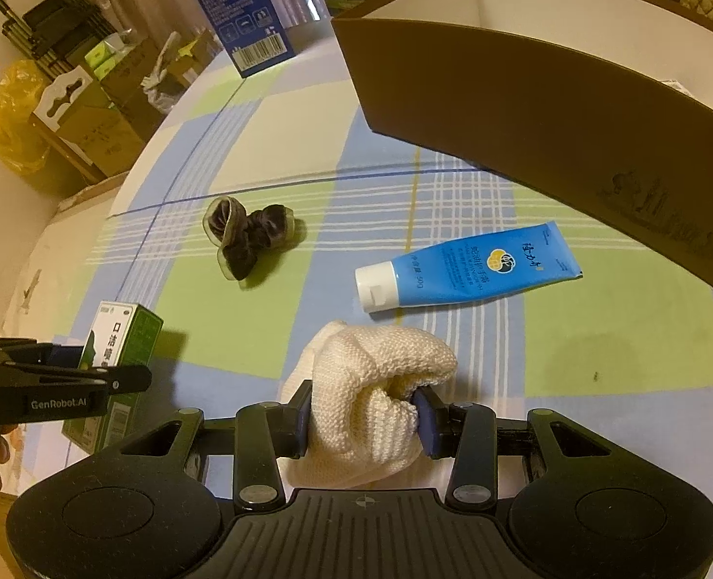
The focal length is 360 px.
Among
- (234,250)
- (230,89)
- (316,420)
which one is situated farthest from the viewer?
(230,89)

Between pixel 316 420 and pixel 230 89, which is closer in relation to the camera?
pixel 316 420

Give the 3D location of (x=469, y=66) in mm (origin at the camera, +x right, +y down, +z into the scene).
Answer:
(69, -139, 188)

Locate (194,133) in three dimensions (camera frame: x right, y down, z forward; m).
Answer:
(-0.223, -0.215, 0.434)

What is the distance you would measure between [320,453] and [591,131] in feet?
0.70

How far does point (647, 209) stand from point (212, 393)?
1.029 ft

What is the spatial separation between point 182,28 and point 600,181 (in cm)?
181.2

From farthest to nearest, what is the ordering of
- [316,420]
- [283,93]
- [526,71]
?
[283,93]
[526,71]
[316,420]

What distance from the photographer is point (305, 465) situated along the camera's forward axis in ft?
0.37

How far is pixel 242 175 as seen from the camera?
0.35 meters

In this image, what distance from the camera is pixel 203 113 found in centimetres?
45.9

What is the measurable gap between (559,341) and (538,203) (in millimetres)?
105

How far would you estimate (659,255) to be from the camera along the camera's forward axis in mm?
186

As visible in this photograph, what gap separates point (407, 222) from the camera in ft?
0.85

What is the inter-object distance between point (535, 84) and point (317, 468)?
219 mm

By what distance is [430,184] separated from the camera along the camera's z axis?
0.885 ft

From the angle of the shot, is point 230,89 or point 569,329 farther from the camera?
point 230,89

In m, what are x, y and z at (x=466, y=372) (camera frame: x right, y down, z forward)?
(0.061, 0.046, 0.194)

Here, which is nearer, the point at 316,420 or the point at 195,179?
the point at 316,420

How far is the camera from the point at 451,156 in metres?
0.28

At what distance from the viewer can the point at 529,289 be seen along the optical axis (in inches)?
8.13

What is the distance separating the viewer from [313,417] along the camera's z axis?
0.11 metres

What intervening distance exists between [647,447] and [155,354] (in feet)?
1.15
